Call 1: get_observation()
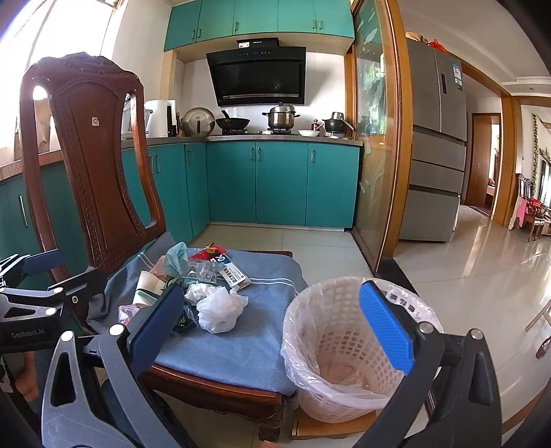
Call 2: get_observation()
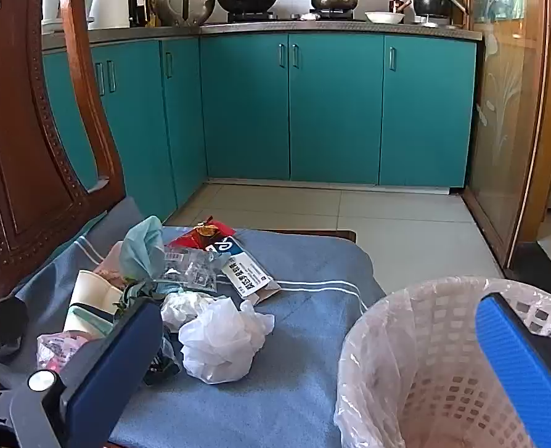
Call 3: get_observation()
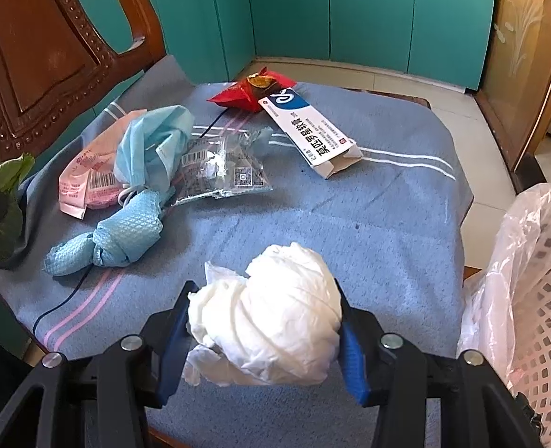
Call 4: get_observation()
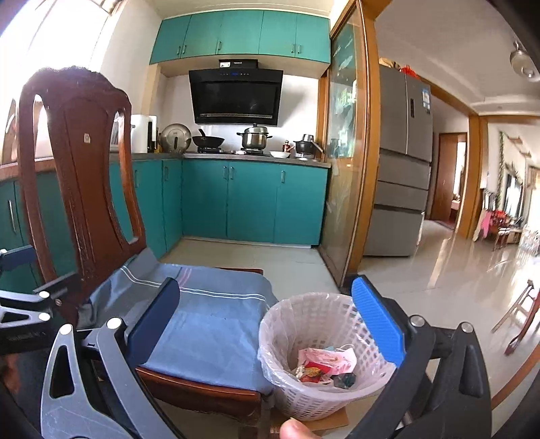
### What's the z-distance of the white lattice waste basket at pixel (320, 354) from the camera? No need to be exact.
411mm

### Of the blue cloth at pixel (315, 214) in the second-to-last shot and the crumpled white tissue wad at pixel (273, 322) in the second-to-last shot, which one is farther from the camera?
The blue cloth

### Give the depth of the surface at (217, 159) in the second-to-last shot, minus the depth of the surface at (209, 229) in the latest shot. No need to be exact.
-1627mm

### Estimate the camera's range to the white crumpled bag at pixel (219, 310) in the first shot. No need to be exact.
310mm

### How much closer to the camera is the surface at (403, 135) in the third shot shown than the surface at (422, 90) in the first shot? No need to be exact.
865mm

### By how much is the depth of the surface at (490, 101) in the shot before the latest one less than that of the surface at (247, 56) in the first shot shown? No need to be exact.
409mm

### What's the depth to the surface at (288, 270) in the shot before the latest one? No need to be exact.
101mm

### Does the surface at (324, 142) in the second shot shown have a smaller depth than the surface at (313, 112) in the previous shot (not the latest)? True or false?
False

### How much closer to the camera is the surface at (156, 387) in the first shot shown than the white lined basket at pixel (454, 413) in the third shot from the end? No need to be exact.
162mm

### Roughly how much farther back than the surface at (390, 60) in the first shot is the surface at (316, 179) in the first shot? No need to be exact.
855mm

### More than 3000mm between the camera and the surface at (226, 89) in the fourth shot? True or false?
False

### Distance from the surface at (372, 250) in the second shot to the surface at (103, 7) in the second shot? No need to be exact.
1270mm

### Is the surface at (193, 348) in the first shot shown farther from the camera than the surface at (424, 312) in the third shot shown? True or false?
True

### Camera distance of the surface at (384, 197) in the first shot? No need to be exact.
1145mm

